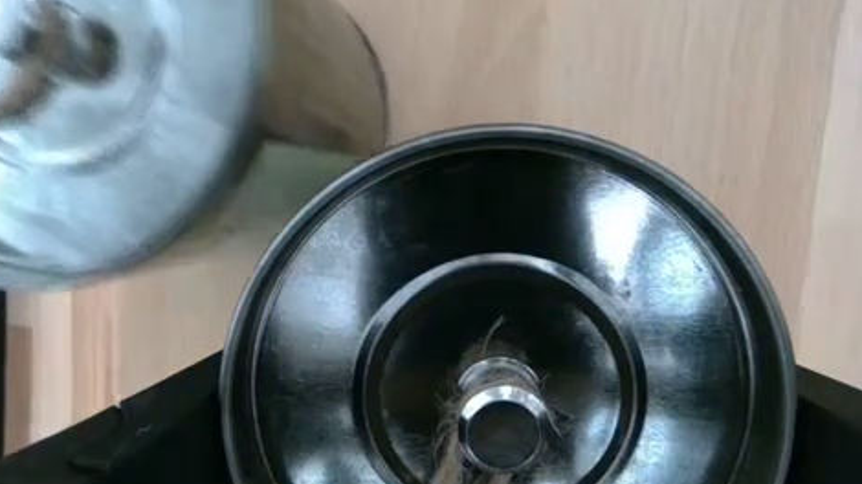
**Question:** What about the silver can-shaped holder at pixel x=507, y=356, within 4.2 centimetres of the jaw tips? True or false?
**Answer:** true

